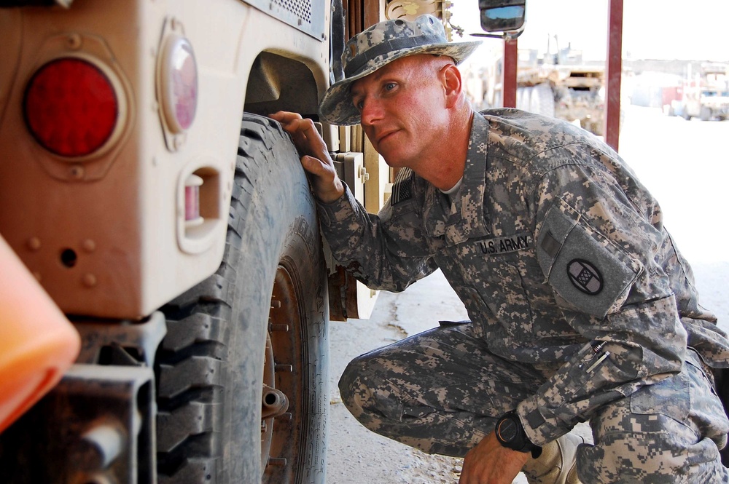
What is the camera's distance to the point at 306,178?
161cm

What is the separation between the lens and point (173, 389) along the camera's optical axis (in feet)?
3.16

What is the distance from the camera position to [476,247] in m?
1.83

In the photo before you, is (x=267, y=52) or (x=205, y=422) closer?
(x=205, y=422)

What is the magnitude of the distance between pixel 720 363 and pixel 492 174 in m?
0.81

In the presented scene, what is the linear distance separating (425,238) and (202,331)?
3.61ft

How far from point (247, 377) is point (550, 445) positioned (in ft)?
3.94

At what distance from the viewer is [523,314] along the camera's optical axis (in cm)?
182

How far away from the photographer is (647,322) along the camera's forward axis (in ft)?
5.01

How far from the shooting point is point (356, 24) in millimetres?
2531

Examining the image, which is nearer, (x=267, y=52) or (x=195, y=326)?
(x=195, y=326)

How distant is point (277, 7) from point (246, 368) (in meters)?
0.66

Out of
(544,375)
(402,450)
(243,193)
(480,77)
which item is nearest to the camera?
(243,193)

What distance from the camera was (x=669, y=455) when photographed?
4.94 feet

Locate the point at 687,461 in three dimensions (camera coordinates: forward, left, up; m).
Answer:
(1.53, -0.71, -0.48)

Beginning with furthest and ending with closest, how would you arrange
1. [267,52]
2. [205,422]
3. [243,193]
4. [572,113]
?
[572,113] > [267,52] > [243,193] > [205,422]

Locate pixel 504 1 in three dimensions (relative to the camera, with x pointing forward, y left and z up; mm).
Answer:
(2334, -470, 813)

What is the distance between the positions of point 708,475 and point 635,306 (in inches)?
17.2

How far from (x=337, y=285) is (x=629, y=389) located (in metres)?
0.90

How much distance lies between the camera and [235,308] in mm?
1065

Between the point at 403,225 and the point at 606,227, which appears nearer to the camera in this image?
the point at 606,227

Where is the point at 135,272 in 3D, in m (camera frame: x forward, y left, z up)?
(0.78, 0.26, -0.03)

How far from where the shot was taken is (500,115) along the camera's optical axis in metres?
2.02
